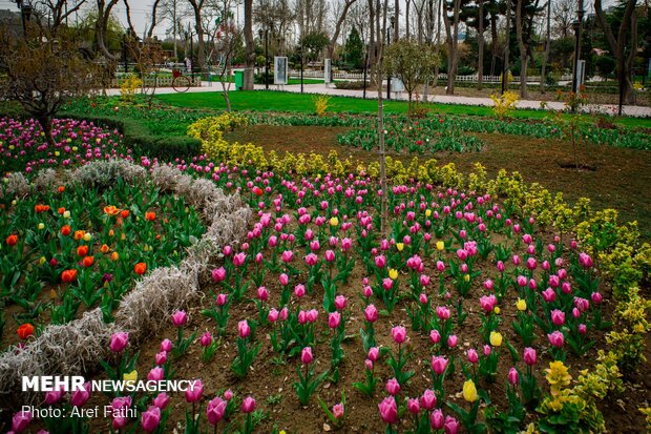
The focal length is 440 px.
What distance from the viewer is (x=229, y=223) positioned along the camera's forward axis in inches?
161

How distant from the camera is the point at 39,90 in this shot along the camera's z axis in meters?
8.04

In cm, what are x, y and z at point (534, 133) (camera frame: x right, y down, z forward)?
(570, -226, 1189)

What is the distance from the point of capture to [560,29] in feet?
180

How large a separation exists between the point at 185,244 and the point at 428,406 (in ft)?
9.47

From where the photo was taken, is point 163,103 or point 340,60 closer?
point 163,103

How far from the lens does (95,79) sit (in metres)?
10.8

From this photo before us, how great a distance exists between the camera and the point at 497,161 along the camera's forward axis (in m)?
8.49

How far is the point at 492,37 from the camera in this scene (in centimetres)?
4212

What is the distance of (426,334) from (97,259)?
2.85m

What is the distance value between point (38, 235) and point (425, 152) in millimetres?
7319

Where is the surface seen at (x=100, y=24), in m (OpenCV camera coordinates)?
(-14.17, -12.09, 27.48)

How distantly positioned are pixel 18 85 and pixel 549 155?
33.6 feet

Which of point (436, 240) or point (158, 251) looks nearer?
point (158, 251)

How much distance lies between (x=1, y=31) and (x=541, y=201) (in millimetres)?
13191

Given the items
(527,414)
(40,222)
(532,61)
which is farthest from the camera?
(532,61)

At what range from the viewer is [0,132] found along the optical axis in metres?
9.30

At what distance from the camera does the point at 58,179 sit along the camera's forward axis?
20.2 ft

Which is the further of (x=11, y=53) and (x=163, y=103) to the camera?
(x=163, y=103)

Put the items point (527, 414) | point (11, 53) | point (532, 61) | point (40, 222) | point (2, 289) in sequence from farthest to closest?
point (532, 61), point (11, 53), point (40, 222), point (2, 289), point (527, 414)

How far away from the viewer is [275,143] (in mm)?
9844

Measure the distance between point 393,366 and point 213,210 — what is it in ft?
10.3

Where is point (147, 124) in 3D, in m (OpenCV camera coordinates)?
(-4.19, -2.18, 10.30)
